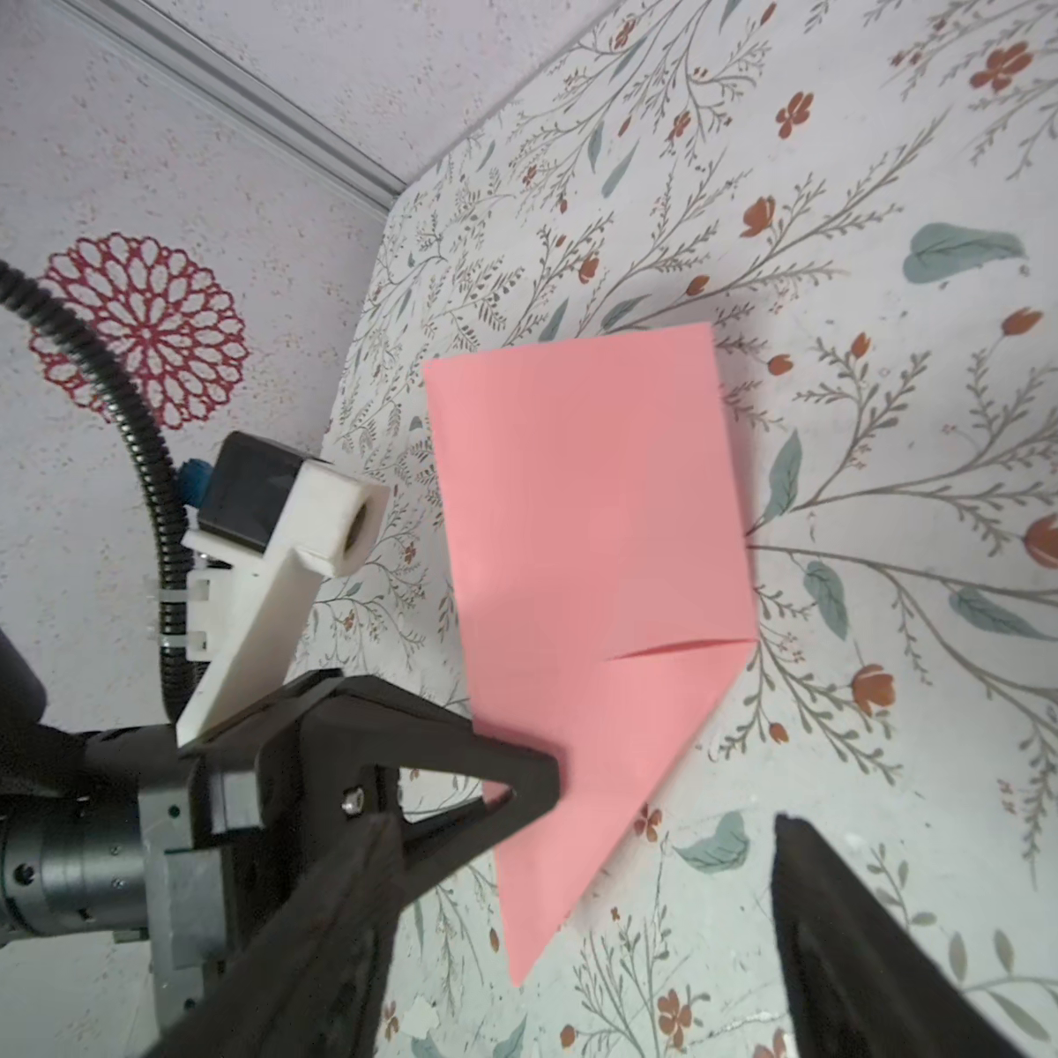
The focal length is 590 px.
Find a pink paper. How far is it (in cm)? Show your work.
Location: (593, 523)
Edge pixels: (467, 673), (755, 631)
Size in pixels = √((755 - 467)² + (673 - 631)²) = 291 px
True size ≈ 9.5 cm
Depth = focal length × true size / size in pixels = 590 × 9.5 / 291 = 19.3 cm
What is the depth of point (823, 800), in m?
0.160
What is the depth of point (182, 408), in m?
0.588
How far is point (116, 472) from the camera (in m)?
0.558
